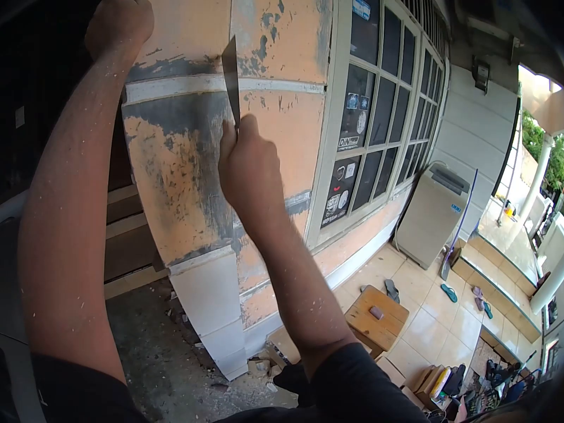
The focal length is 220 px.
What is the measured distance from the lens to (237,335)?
733 mm

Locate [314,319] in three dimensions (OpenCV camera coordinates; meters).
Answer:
(0.047, 0.150, 0.271)

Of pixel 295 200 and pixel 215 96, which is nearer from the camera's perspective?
pixel 215 96

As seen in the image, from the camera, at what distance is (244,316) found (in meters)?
0.835

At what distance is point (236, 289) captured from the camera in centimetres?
55.2

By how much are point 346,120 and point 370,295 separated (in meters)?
0.837

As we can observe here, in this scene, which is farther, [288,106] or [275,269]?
[288,106]

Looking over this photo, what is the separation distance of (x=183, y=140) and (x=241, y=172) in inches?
5.03

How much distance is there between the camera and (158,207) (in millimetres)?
302

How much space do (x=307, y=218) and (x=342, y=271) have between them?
880 millimetres

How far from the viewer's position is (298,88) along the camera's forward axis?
463mm

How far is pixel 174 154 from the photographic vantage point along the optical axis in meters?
0.280

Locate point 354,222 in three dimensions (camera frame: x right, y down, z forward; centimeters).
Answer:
(38.5, 5.9, 110.6)

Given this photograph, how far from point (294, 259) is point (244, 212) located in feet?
0.262

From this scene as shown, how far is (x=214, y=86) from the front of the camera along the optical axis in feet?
0.886

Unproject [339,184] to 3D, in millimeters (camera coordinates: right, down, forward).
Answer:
(228, -107, 824)

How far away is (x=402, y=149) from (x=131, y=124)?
1326 mm

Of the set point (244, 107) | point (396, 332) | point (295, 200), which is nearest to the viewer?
point (244, 107)

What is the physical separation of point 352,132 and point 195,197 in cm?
60.8

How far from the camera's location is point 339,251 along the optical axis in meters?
1.159

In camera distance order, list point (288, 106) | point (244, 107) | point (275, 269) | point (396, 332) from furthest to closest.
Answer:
point (396, 332) > point (288, 106) > point (244, 107) > point (275, 269)

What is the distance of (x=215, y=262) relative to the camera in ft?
1.495

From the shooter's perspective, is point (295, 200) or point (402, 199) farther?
point (402, 199)
